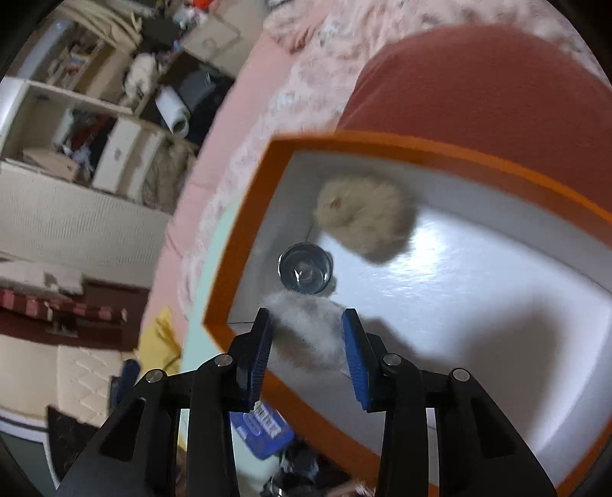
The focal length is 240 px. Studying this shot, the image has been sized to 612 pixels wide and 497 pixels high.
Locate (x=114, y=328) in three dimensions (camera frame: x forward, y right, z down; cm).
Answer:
(90.2, -99.8, 38.1)

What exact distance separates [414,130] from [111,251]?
1.83 m

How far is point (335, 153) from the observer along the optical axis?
0.11 meters

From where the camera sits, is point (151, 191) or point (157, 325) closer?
point (157, 325)

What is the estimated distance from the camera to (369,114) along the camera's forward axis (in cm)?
11.7

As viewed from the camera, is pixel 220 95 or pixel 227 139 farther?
pixel 220 95

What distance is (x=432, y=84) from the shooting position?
0.09m

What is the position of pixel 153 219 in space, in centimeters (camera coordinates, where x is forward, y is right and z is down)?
(147.5, -110.1, -26.9)

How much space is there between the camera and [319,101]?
343mm

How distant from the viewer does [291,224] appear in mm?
155

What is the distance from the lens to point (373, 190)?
0.367 feet

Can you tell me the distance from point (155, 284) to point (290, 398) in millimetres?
860

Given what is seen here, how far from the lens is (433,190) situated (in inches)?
3.78

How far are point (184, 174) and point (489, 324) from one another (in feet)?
6.29

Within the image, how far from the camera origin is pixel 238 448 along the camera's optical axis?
173 millimetres

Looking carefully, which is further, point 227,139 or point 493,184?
point 227,139

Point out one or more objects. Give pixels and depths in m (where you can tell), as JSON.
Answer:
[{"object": "small clear glass", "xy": [305, 271]}, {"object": "grey-white fluffy pompom", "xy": [306, 328]}, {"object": "beige fluffy ball", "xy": [364, 218], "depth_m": 0.116}, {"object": "open orange box", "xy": [245, 245], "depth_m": 0.140}]

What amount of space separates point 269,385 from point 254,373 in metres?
0.05
